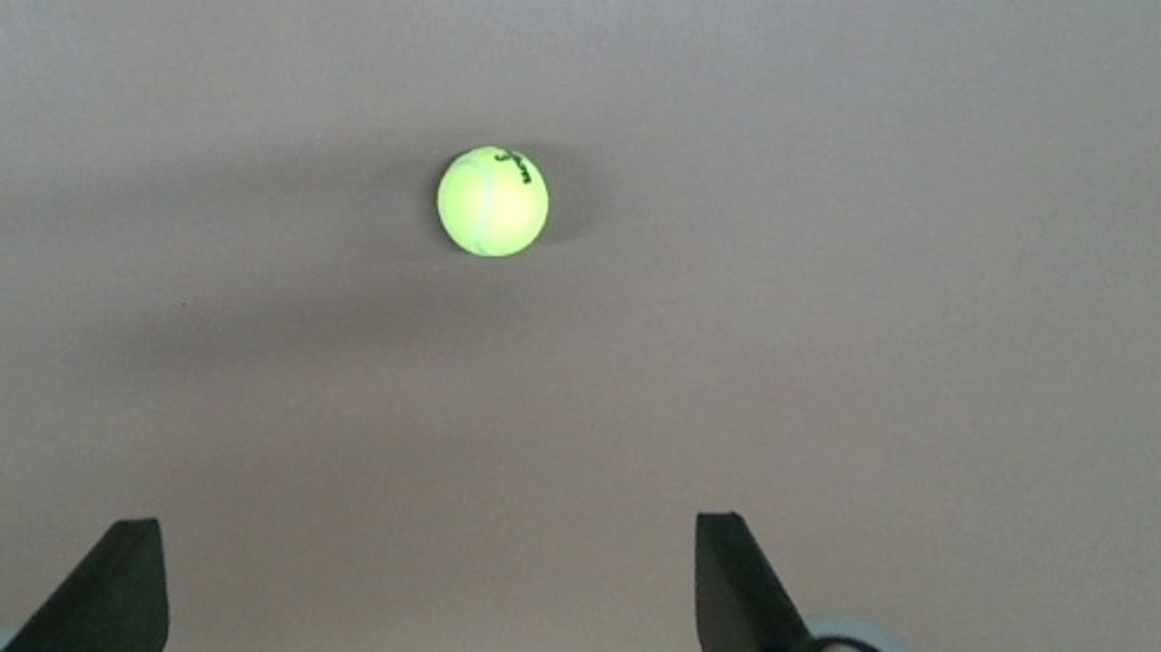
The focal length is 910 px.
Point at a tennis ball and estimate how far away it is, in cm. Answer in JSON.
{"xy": [493, 189], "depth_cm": 52.9}
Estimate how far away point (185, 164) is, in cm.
58.9
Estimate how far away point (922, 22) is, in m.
0.557
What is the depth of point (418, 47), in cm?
57.0
